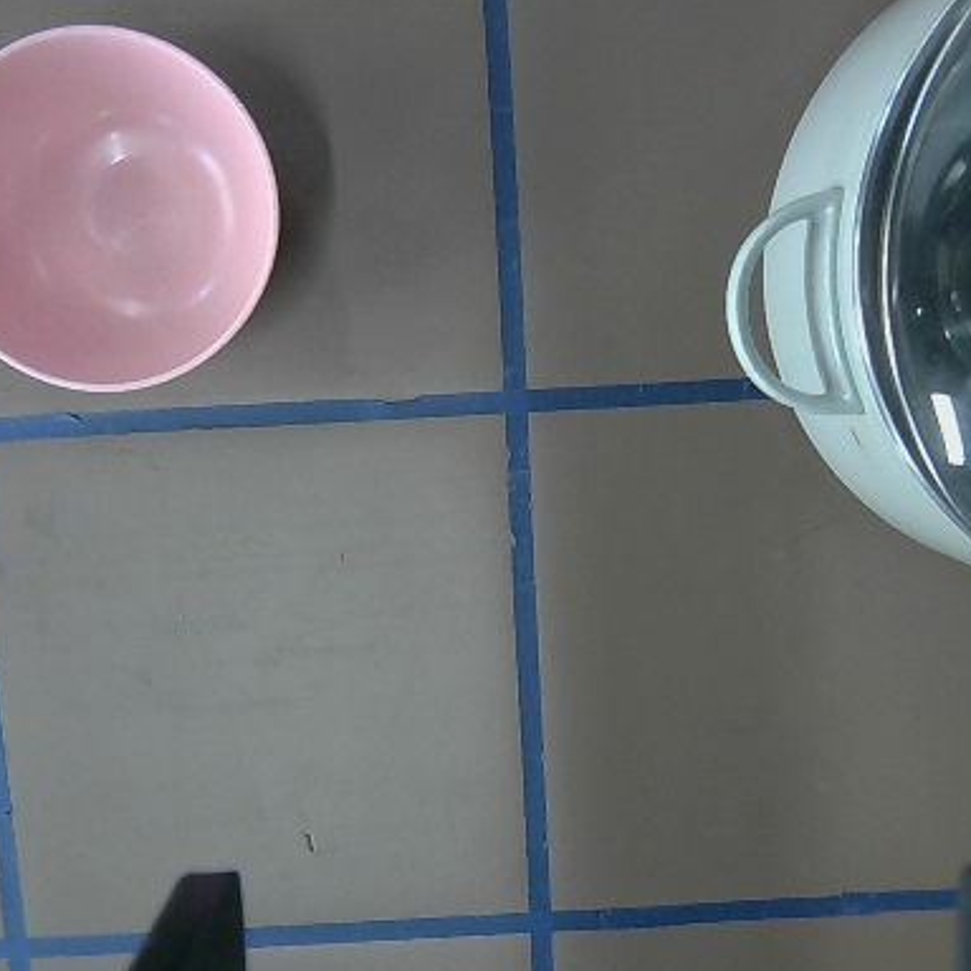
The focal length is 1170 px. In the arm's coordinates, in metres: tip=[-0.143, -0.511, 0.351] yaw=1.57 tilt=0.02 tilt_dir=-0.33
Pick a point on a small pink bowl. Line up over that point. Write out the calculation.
Small pink bowl: at (99, 183)
Where the gripper would land: (537, 509)
Error right in the picture ~ -0.178 m
Error up in the picture ~ 0.137 m
Picture right, in the arm's axes = (cos(yaw), sin(yaw)) = (cos(1.57), sin(1.57)) = (0.001, 1.000)
Picture up, in the arm's axes = (-sin(yaw), cos(yaw)) = (-1.000, 0.001)
Move = error right * picture right + error up * picture up = -0.178 * (0.001, 1.000) + 0.137 * (-1.000, 0.001) = (-0.137, -0.178) m
Goal = tip + move = (-0.143, -0.511) + (-0.137, -0.178) = (-0.280, -0.689) m
Length of the move = sqrt((-0.137)**2 + (-0.178)**2) = 0.225 m
Already lined up (within 0.02 m)? 0.225 >= 0.02, so no
